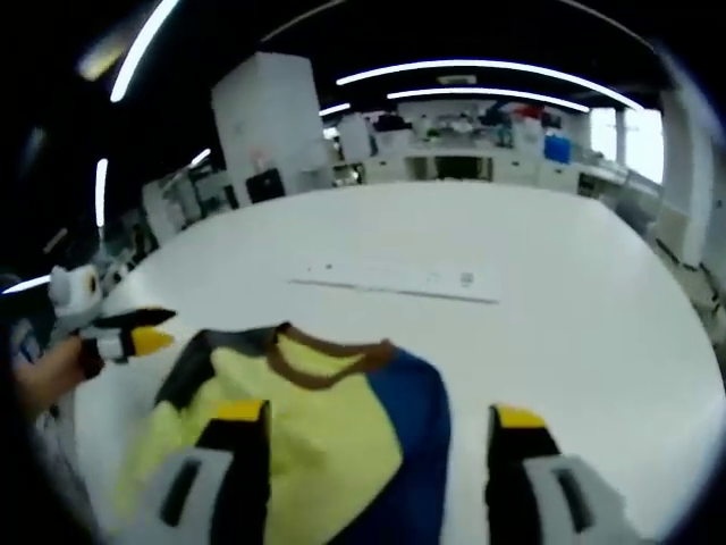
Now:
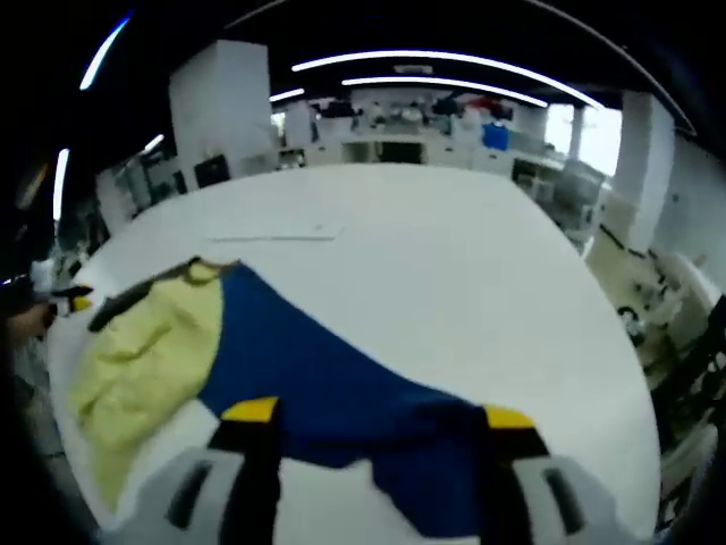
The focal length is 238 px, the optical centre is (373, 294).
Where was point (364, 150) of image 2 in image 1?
[424, 165]
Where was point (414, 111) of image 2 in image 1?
[464, 123]
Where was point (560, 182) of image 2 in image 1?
[622, 196]
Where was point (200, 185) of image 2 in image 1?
[253, 200]
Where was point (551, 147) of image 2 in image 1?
[601, 155]
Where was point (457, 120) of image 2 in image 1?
[518, 132]
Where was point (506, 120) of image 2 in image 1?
[555, 129]
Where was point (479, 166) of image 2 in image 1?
[544, 181]
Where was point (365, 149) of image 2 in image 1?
[424, 163]
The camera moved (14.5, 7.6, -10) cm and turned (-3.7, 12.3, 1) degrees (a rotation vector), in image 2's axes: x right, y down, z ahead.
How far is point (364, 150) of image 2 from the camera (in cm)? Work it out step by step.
Match in image 1: (424, 165)
Lens distortion: too large to triangulate
Depth by eye ≈ 240.6 cm
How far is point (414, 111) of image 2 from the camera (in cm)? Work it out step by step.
Match in image 1: (464, 123)
Lens distortion: too large to triangulate
Depth by eye ≈ 452.0 cm
